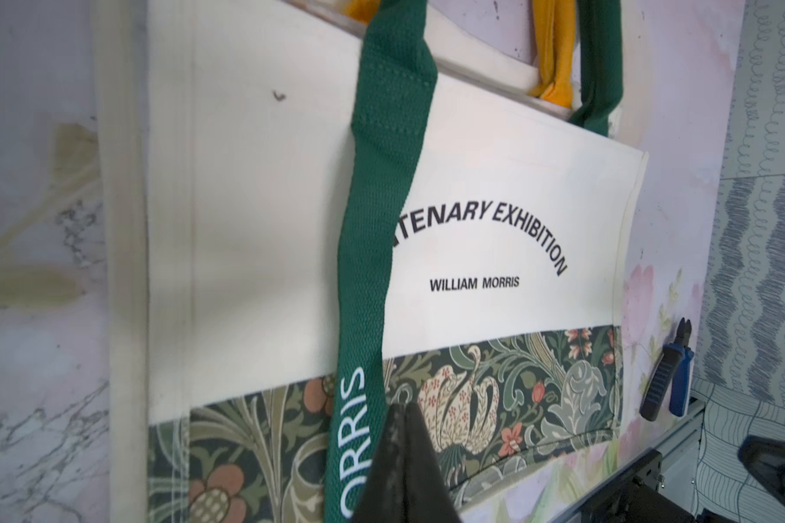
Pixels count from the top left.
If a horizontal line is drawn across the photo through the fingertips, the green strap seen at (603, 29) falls above it.
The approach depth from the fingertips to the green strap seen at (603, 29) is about 18.6 centimeters.
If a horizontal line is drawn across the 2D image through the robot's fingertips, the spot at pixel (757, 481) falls below it.
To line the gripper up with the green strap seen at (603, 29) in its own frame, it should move 13.9 centimeters to the right and 12.6 centimeters up.
